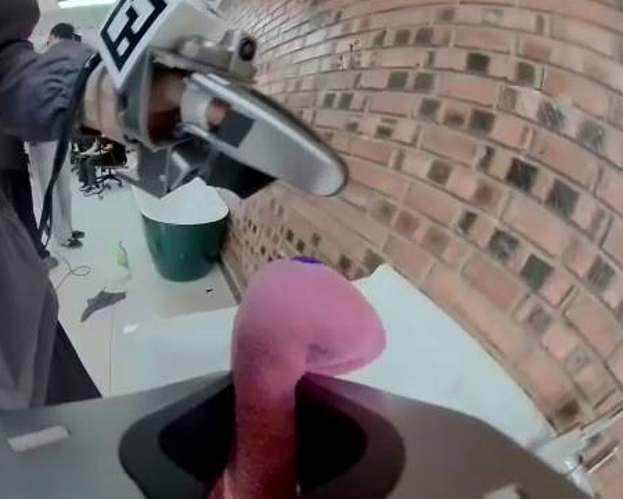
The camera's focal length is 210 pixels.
estimated depth of the point at (391, 221)	19.5 inches
camera-to-point at (440, 305) distance	16.1 inches
closer to viewer the point at (209, 175) vs the point at (403, 158)	the point at (209, 175)
